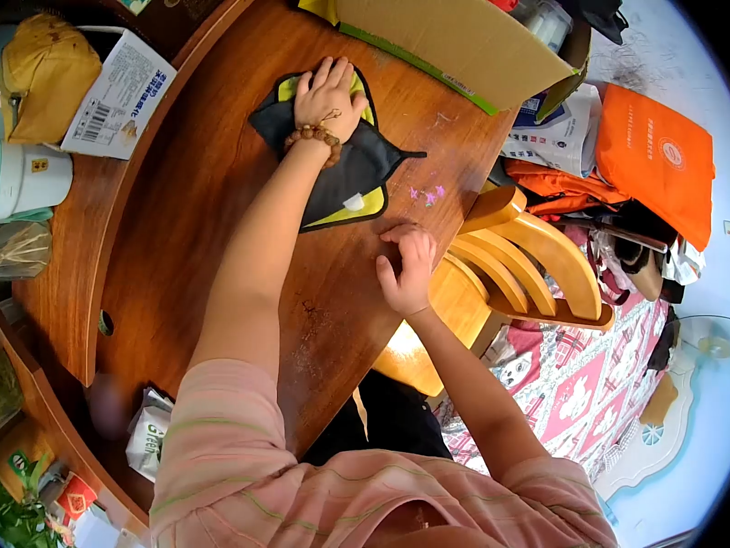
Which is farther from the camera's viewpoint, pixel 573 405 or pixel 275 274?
pixel 573 405

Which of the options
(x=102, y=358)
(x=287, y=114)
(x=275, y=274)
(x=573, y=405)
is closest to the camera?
(x=275, y=274)

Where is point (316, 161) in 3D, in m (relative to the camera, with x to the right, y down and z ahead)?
(-0.060, -0.145, 0.338)

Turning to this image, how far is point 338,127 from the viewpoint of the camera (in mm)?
349

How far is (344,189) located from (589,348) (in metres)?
1.154

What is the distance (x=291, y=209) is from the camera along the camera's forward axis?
0.311 metres

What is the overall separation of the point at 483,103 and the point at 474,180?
149 mm

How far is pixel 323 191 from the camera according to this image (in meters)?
0.402

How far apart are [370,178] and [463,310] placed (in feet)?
1.918

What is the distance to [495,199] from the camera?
0.384 meters

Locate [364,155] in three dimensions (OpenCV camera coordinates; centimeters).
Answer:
(0.2, -17.8, 39.5)

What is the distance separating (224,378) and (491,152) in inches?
19.90

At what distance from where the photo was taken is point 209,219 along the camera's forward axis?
0.405 m

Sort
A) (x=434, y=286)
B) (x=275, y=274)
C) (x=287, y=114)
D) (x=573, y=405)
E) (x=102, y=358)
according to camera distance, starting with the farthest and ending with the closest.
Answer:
(x=573, y=405) → (x=434, y=286) → (x=102, y=358) → (x=287, y=114) → (x=275, y=274)

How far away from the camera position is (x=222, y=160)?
0.383 metres

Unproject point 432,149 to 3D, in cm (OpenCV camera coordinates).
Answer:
(11.2, -20.1, 41.4)

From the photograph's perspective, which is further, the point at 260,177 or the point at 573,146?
the point at 573,146

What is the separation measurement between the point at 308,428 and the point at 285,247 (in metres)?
0.389

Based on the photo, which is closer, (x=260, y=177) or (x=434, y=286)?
(x=260, y=177)

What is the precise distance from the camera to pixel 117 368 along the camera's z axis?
430 millimetres

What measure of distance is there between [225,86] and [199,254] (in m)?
0.296

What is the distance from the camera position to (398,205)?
0.426 metres

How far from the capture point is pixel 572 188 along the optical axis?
0.581 metres
